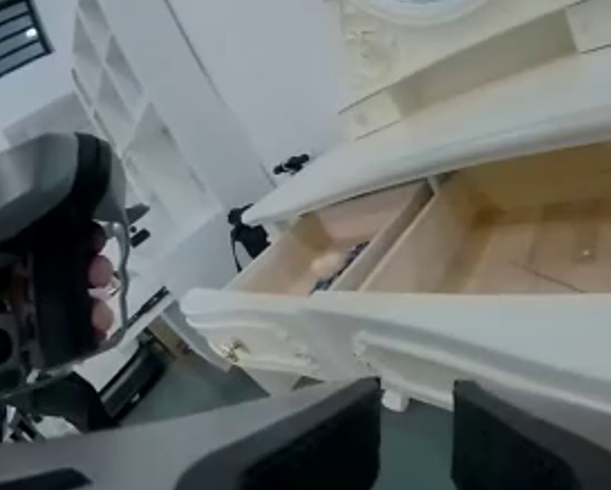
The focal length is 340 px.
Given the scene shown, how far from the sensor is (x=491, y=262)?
34.0cm

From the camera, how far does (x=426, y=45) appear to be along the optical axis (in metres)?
0.64

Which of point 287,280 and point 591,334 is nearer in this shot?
point 591,334

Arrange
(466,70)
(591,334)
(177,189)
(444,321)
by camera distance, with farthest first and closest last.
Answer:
(177,189) > (466,70) > (444,321) > (591,334)

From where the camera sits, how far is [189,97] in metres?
1.33

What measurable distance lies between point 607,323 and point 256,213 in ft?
2.29

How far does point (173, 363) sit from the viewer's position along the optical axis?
105.20 inches

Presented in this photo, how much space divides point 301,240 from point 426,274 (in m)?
0.37

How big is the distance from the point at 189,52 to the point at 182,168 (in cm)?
71.1

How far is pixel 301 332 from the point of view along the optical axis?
326 millimetres

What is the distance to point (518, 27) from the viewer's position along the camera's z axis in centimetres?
40.3

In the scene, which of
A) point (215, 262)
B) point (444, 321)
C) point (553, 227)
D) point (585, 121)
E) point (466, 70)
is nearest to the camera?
point (444, 321)

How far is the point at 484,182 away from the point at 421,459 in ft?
2.76

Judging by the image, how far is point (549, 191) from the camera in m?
0.34

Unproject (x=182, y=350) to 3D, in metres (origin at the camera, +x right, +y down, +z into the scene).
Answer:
(-0.916, 0.756, 2.539)

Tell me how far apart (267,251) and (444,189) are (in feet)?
1.20

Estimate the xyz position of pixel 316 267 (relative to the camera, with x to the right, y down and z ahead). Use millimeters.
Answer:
(17, 36, 556)

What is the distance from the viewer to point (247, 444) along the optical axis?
2.89 inches

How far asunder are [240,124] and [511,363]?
141.9cm

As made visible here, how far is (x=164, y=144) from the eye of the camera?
5.999 feet

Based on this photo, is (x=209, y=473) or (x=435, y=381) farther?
(x=435, y=381)

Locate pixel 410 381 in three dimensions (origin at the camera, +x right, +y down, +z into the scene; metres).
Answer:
(0.077, 0.109, 0.249)

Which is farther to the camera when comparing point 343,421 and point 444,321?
point 444,321
